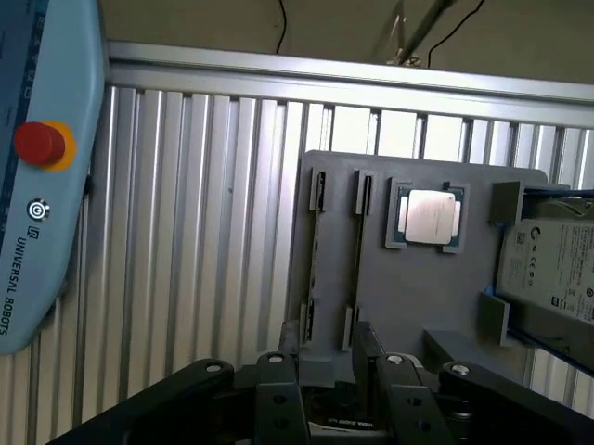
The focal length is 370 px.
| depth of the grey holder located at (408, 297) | 31.0cm |
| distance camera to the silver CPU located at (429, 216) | 29.3cm |
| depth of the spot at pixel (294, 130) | 30.9cm |
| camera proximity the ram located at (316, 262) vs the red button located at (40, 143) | The red button |
